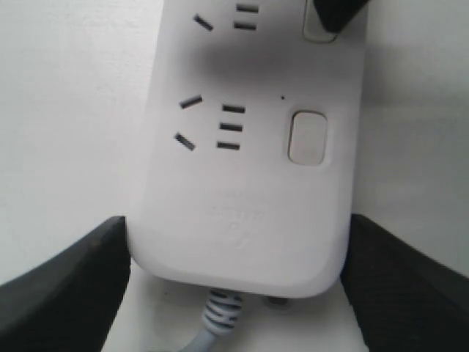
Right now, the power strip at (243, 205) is 23mm from the gripper tips.
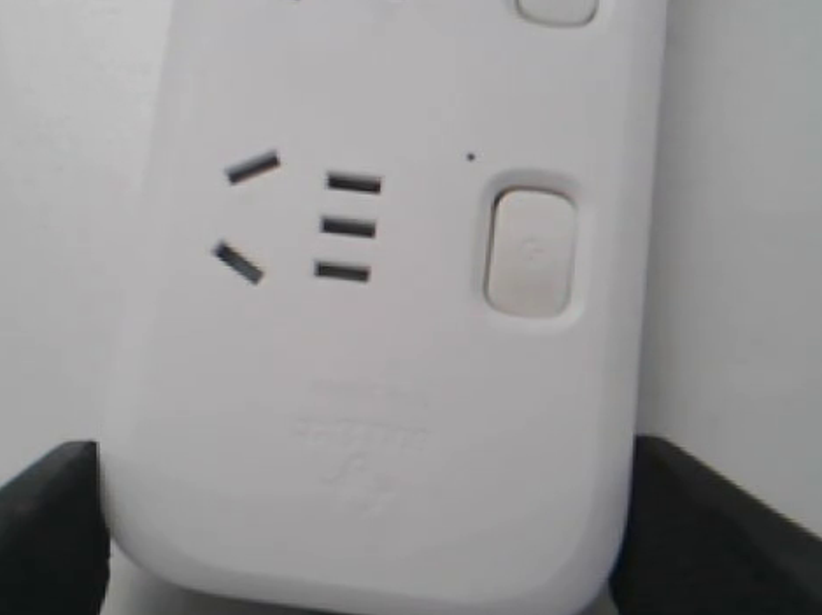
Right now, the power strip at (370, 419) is 23mm from the gripper tips.
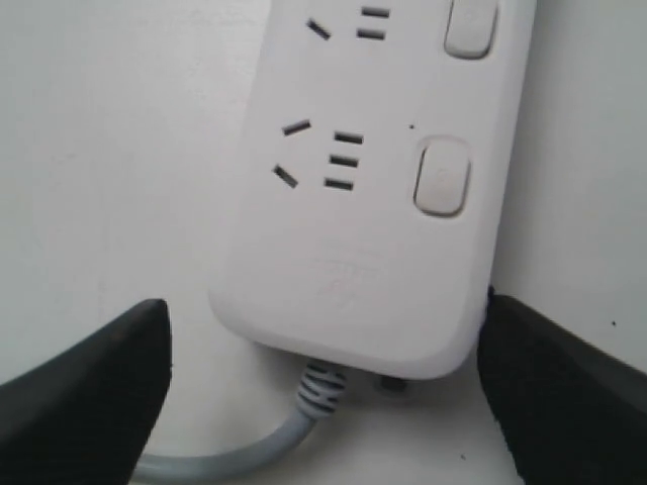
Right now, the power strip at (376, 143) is 51mm from the gripper tips.
